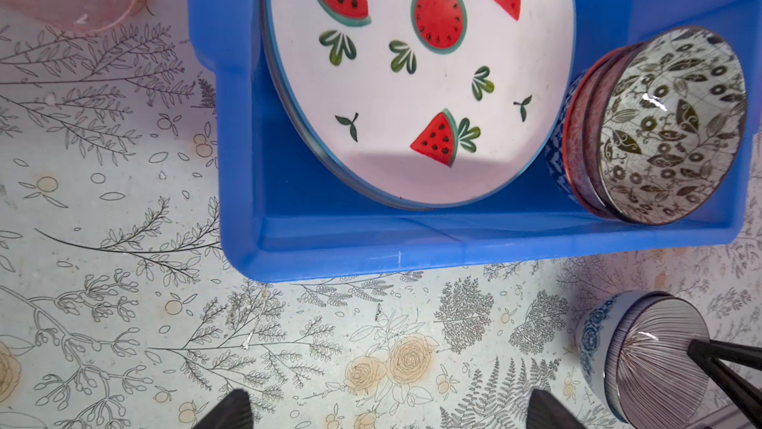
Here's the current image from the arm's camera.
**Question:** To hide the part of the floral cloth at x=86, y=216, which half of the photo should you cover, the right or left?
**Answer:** left

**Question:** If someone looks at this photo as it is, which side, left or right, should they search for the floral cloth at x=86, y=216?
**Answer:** left

